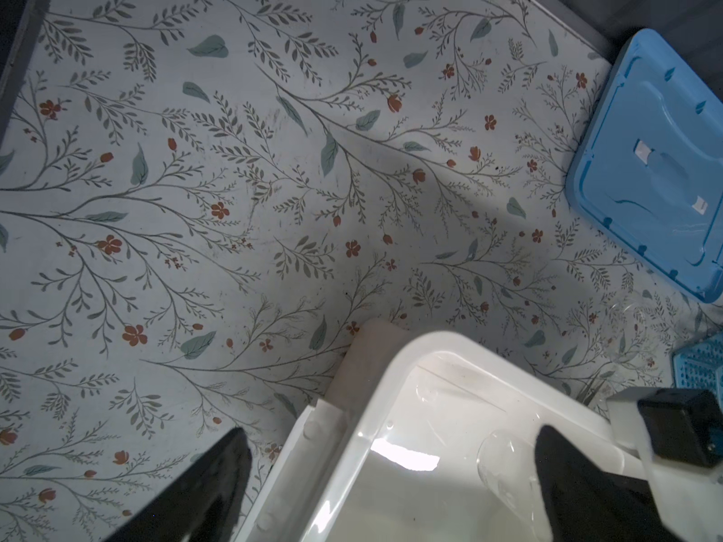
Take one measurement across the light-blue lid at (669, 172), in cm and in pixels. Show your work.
True size: about 25.7 cm
Opposite edges: (618, 241), (722, 104)
Apparent size = sqrt((722 - 618)^2 + (241 - 104)^2) = 172 px
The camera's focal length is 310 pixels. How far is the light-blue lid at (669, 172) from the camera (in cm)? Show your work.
Distance = focal length * true size / apparent size = 310 * 25.7 / 172 = 46.3 cm
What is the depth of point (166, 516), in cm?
6.3
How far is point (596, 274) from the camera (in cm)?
41.8
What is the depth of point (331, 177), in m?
0.308
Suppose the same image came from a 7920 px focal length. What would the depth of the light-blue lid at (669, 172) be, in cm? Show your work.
Distance = focal length * true size / apparent size = 7920 * 25.7 / 172 = 1183.4 cm
